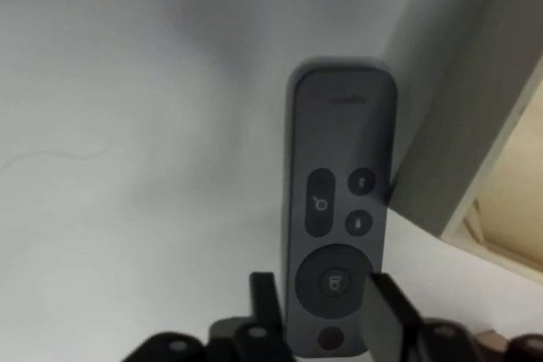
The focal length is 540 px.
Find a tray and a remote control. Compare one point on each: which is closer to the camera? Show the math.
Tray: pixel (480, 166), depth ≈ 19.2 cm
Remote control: pixel (339, 140), depth ≈ 24.0 cm
Comparison: 19.2 < 24.0
Closer: tray
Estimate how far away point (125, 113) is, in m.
0.235
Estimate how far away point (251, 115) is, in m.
0.240
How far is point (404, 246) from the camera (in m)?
0.265
